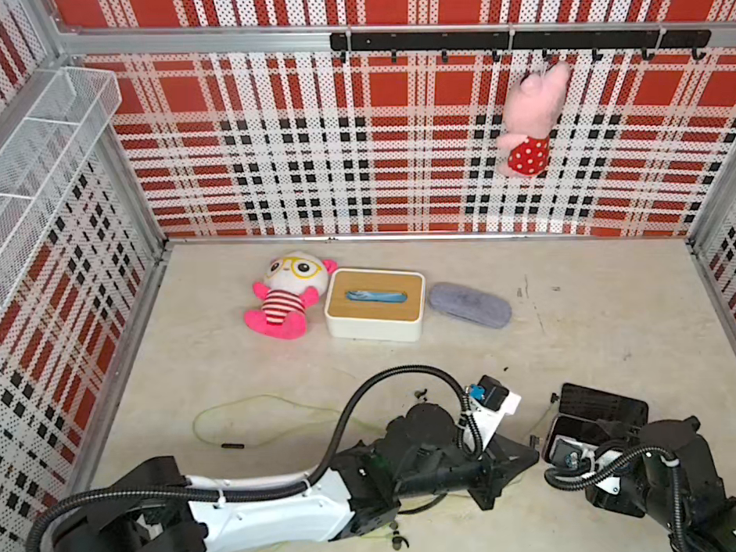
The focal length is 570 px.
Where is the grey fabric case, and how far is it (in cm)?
(461, 303), 108.3 cm
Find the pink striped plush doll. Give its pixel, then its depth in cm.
(293, 284), 107.5 cm
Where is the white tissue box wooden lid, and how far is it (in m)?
(377, 296), 1.100 m
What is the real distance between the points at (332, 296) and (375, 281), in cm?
8.6
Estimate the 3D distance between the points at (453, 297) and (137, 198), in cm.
66.5
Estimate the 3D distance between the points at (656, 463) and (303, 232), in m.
0.899
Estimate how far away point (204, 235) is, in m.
1.281
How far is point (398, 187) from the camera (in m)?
1.198
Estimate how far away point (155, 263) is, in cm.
125.7
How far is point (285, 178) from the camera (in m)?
1.171
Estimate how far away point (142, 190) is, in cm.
116.5
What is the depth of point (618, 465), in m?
0.586
